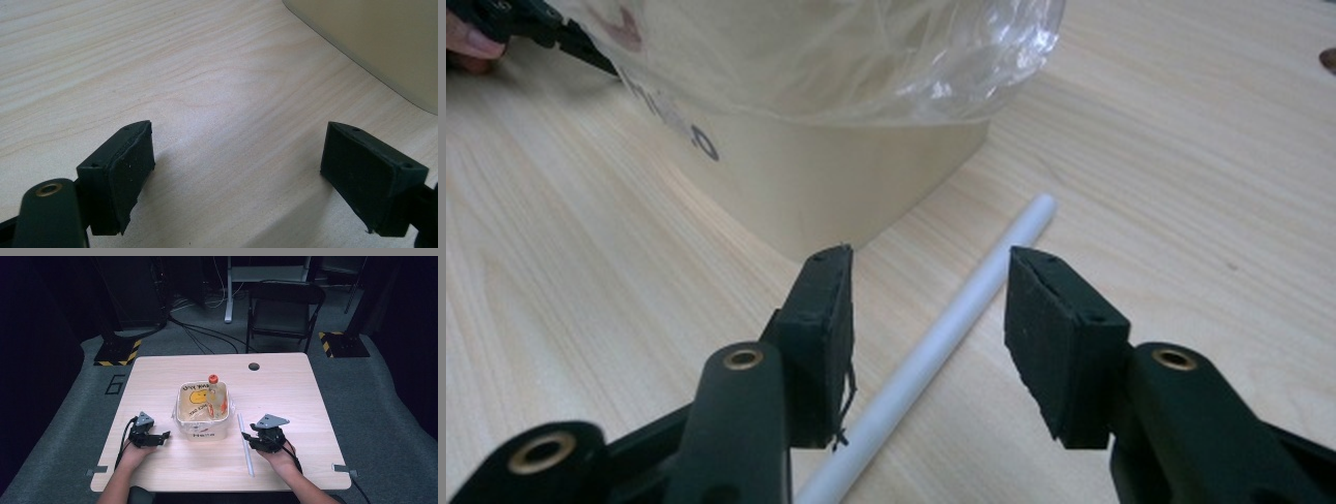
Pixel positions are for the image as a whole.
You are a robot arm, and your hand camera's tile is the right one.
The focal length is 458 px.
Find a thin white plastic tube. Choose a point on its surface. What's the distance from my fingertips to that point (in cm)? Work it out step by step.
Where the fingertips would meet: at (926, 279), depth ≈ 11.2 cm
Thin white plastic tube: at (940, 339), depth ≈ 17.2 cm
Forward = object depth - fingertip depth = 17.2 - 11.2 = 6.0 cm
Right of the fingertips ≈ 1.0 cm
Down from the fingertips ≈ 2.6 cm
Distance = sqrt(forward^2 + right^2 + down^2) = sqrt(6.0^2 + 1.0^2 + 2.6^2) = 6.6 cm
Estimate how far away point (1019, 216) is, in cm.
20.8
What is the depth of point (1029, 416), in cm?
15.9
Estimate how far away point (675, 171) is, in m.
0.24
